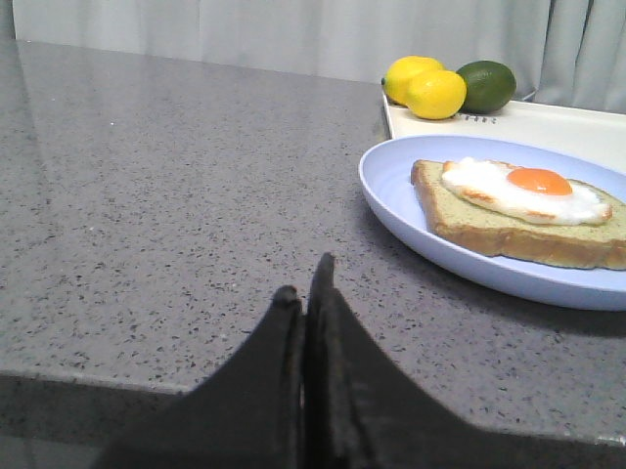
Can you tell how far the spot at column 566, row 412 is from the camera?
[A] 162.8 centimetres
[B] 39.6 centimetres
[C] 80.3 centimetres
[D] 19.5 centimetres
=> D
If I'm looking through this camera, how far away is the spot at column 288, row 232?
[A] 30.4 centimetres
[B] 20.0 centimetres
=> A
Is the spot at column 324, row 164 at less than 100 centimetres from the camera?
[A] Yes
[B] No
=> A
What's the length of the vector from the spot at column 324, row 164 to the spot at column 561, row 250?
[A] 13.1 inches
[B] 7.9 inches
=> B
